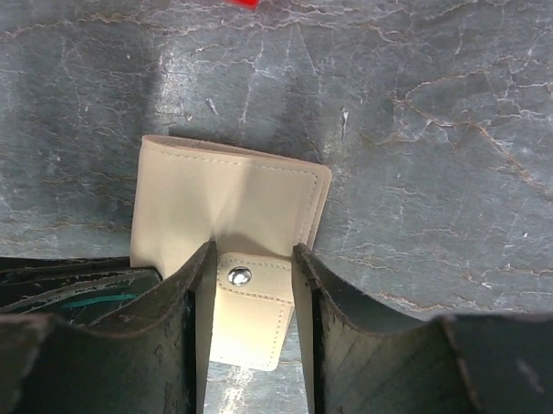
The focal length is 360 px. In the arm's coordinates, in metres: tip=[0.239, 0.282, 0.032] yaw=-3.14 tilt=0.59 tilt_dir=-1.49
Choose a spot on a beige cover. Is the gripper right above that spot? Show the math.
Beige cover: pixel (255, 201)
Where the gripper would land: (254, 248)
Offset right in the picture: about 0.001 m
Offset up in the picture: about 0.021 m
Picture right, in the arm's axes = (cos(yaw), sin(yaw)) = (cos(-3.14), sin(-3.14)) = (-1.000, -0.002)
Picture up, in the arm's axes = (-sin(yaw), cos(yaw)) = (0.002, -1.000)
Move = offset right * picture right + offset up * picture up = 0.001 * (-1.000, -0.002) + 0.021 * (0.002, -1.000) = (-0.001, -0.021) m
Goal = tip + move = (0.239, 0.282) + (-0.001, -0.021) = (0.238, 0.261) m
Length of the move = sqrt((-0.001)^2 + (-0.021)^2) = 0.021 m
Lined up (within 0.02 m)? 0.021 >= 0.02, so no
